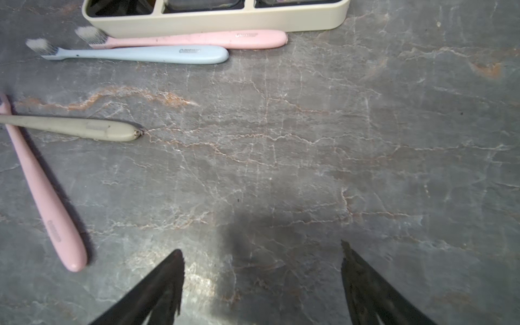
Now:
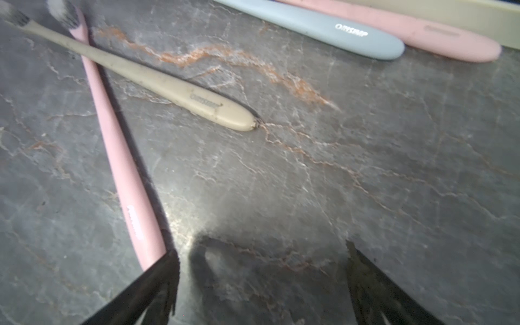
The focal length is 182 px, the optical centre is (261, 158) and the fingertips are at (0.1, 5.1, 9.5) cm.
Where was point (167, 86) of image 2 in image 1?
[68, 126]
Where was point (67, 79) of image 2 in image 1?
out of view
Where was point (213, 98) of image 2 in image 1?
[103, 124]
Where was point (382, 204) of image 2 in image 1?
[237, 159]
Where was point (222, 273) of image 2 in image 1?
[131, 250]
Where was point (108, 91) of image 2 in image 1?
[29, 144]
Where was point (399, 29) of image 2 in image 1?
[221, 41]
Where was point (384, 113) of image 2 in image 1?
[228, 97]
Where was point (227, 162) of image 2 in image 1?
[124, 166]
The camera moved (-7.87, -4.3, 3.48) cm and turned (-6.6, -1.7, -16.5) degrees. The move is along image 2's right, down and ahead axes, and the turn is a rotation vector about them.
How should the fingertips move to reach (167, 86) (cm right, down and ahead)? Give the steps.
Same point in image 1: (68, 126)
Lens distortion: small
Corrected for the turn = (68, 126) rotated by (6.6, 1.7, 16.5) degrees = (91, 51)
Disparity in x = 91 − 167 = -76 px
Pixels from centre = 91 − 261 = -170 px
Depth = (focal length × move right − pixels from centre × move ahead) ÷ disparity = (182 × (-7.87) − (-170) × 3.48) ÷ (-76) = (-1432.34 − (-591.6)) ÷ (-76) = -840.74 ÷ (-76) = 11.1 cm
Right of the camera ≈ -5.8 cm
Down from the camera ≈ -4.0 cm
From the fingertips = (right, down, depth) − fingertips = (-5.8, -4.0, 11.1) − (0.1, 5.1, 9.5) = (-5.9, -9.1, 1.6) cm
Between the fingers? no
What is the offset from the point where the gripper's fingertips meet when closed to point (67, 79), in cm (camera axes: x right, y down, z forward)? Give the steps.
Same point in image 1: out of view, so can't triangulate
Depth ≈ 12.8 cm
Right of the camera ≈ -13.7 cm
Down from the camera ≈ -5.1 cm
From the fingertips = (right, down, depth) − fingertips = (-13.7, -5.1, 12.8) − (0.1, 5.1, 9.5) = (-13.8, -10.2, 3.3) cm
Between the fingers? no
